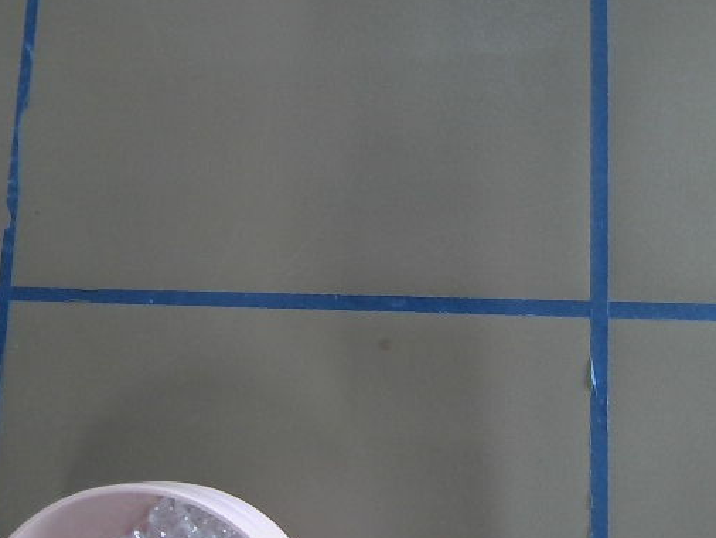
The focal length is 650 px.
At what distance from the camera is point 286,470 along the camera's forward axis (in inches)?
16.69

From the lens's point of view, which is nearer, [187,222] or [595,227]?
[595,227]

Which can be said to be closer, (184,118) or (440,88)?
(440,88)

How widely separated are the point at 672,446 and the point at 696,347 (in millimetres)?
59

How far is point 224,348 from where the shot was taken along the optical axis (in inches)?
17.29

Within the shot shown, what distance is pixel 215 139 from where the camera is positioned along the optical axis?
17.70 inches

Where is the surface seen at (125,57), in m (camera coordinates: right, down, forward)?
(-0.166, -0.151, 0.470)

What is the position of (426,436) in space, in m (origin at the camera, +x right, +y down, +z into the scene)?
(0.042, 0.103, 0.406)

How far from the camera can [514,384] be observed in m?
0.396

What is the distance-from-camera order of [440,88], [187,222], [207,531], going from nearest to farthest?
[207,531]
[440,88]
[187,222]

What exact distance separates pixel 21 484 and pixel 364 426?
244mm

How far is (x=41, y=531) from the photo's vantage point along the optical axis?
36.2 cm

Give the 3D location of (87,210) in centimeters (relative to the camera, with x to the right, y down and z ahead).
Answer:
(-19.0, -4.1, 46.8)

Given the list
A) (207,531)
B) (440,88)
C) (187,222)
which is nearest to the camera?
(207,531)

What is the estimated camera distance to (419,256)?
413mm

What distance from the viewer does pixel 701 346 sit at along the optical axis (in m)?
0.373

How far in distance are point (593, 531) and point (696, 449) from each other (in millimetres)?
76

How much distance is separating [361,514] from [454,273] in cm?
15.9

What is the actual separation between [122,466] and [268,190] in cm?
20.7

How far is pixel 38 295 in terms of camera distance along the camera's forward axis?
0.473 meters

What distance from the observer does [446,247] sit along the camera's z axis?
0.410 m

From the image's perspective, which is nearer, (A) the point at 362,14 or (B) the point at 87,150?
(A) the point at 362,14
